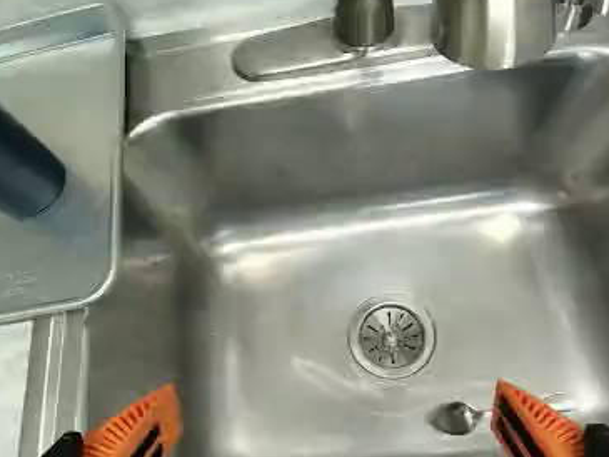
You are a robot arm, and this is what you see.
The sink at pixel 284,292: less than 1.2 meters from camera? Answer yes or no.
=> yes
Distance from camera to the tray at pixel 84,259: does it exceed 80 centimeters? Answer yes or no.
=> no
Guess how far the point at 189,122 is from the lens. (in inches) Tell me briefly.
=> The point at 189,122 has a depth from the camera of 17.2 inches.
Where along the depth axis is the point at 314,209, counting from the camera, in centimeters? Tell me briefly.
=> In this image, the depth of the point at 314,209 is roughly 55.2 centimeters.
